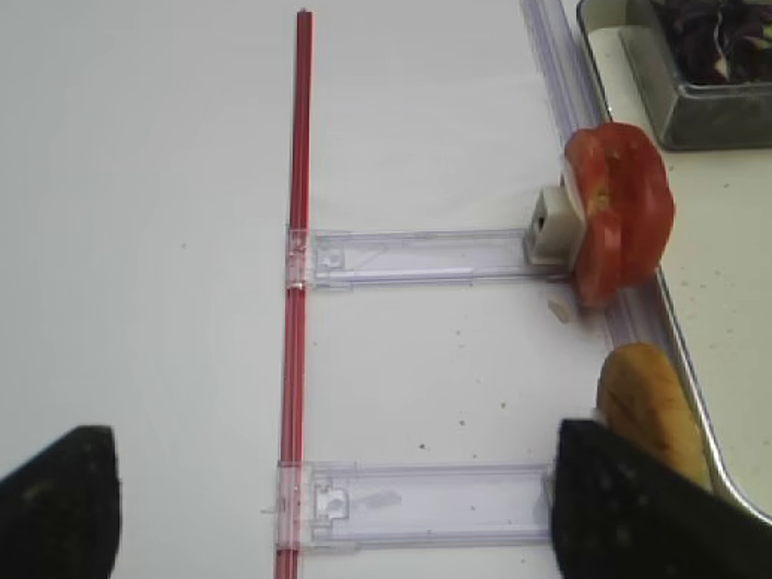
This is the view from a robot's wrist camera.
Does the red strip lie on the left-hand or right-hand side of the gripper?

left

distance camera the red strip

~392 mm

